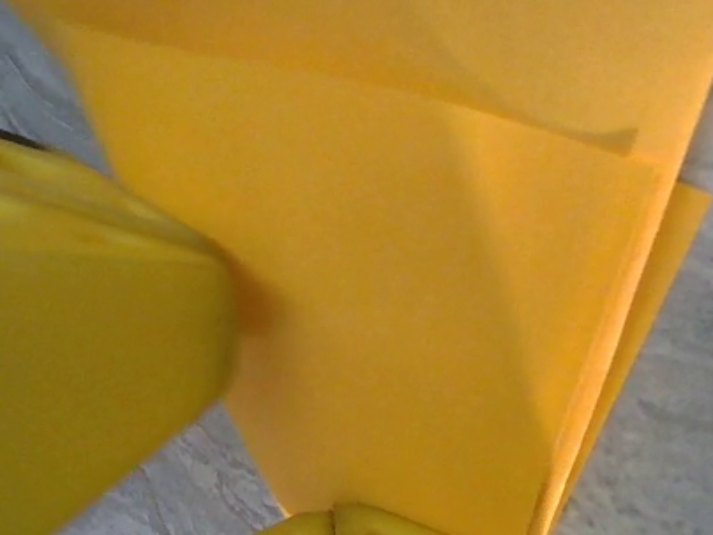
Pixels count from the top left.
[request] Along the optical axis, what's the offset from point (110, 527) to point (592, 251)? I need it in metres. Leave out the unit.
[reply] -0.077
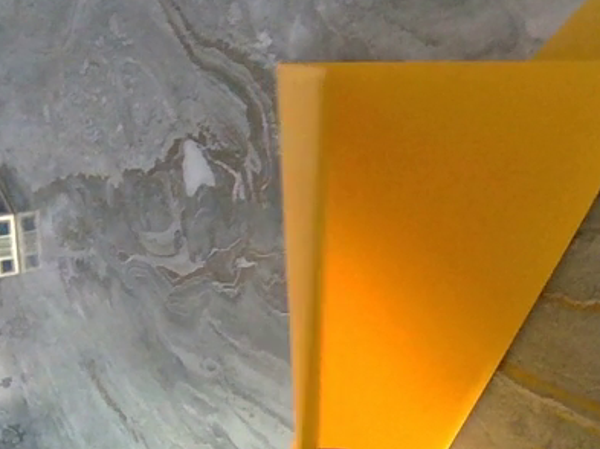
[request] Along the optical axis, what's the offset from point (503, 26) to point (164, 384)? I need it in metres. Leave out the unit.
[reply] 0.160
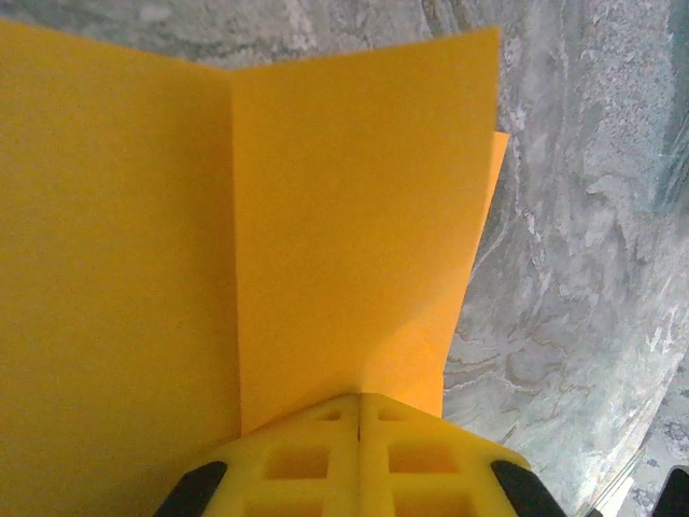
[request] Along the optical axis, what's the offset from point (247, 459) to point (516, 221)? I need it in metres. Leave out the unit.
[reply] 0.048
